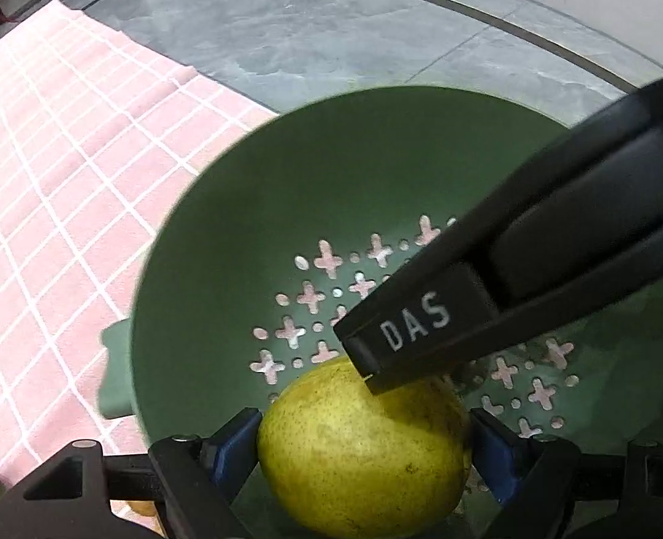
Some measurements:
Q1. Figure out whether the spot at pixel [342, 283] or the spot at pixel [11, 160] is nearer the camera.
A1. the spot at pixel [342, 283]

Q2. Figure out whether the spot at pixel [79, 121] or the spot at pixel [288, 264] is nearer the camera.
A2. the spot at pixel [288, 264]

Q3. Figure out whether the spot at pixel [275, 293] or the spot at pixel [58, 128] is nearer the camera.
A3. the spot at pixel [275, 293]

Q4. How far does the spot at pixel [11, 160] sit from the spot at pixel [79, 121]? Answer in millimetres.
A4. roughly 80 mm

Q5. For this image, determine the depth of the spot at pixel [232, 284]. Answer in millimetres.
A5. roughly 197 mm

Q6. Measure the spot at pixel [58, 128] to the spot at pixel [342, 283], straight line. Answer in millimetres.
A6. roughly 312 mm

Q7. What is the true 3D distance from the spot at pixel [232, 284] to the spot at pixel [275, 293]? Answer in millimetres.
A7. roughly 27 mm

